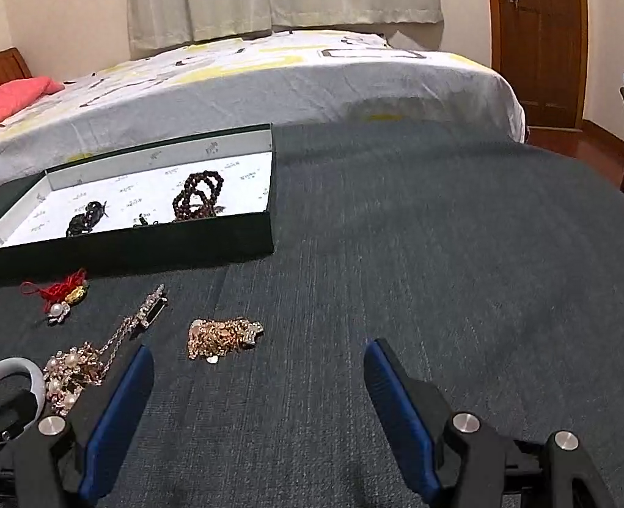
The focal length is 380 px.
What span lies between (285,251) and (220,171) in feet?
0.58

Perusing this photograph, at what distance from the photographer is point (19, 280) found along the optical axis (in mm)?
268

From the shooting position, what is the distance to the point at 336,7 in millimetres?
1593

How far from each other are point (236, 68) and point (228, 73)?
0.05 metres

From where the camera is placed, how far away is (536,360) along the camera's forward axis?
175 millimetres

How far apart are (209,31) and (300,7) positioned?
0.49 metres

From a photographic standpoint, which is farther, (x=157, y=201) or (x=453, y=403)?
(x=157, y=201)

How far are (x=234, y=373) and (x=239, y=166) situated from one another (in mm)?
275

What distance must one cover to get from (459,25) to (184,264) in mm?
2162

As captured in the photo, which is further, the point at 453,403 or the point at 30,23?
the point at 30,23

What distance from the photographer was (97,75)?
59.87 inches

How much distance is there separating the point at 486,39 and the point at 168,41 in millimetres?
1804

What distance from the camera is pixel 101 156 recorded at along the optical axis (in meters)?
0.42

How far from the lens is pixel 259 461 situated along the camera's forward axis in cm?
14.8

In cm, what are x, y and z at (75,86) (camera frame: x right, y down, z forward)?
(-106.6, -78.9, 135.3)

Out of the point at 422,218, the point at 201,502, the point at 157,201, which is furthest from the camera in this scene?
the point at 157,201

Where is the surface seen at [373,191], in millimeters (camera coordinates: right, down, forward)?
(57, -56, 337)

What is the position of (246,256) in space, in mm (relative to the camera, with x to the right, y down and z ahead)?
(-47, 2, 270)

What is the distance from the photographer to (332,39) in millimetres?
1194

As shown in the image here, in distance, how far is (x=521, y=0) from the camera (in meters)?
1.58

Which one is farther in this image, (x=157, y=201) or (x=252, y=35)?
(x=252, y=35)

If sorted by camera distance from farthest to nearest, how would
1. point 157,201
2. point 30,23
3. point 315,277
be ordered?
point 30,23, point 157,201, point 315,277

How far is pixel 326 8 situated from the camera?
1601 mm
